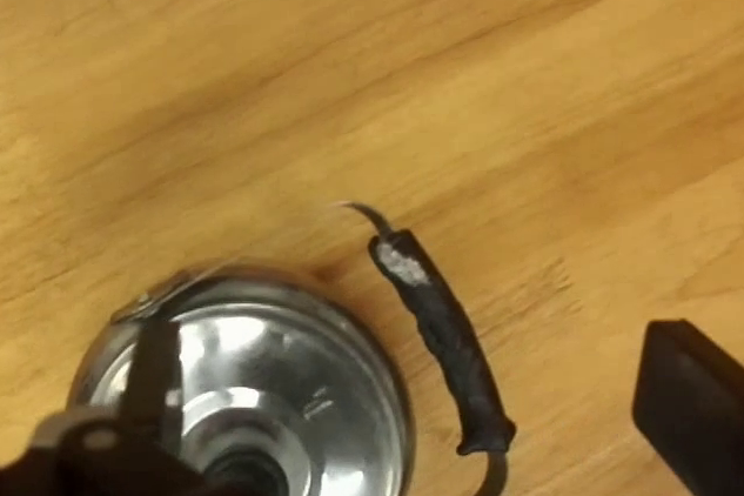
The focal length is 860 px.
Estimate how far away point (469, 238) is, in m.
0.320
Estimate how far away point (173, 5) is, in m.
0.309
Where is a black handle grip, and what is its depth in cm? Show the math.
Location: (399, 256)
Endpoints: (394, 230), (492, 452)
Apparent size = √((492 − 394)² + (452 − 230)²) = 243 px
Physical size ≈ 7.2 cm
Distance = focal length × physical size ÷ apparent size = 860 × 7.2 ÷ 243 = 25.5 cm
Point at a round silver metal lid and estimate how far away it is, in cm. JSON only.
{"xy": [294, 397], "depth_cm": 24.5}
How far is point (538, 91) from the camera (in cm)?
31.5
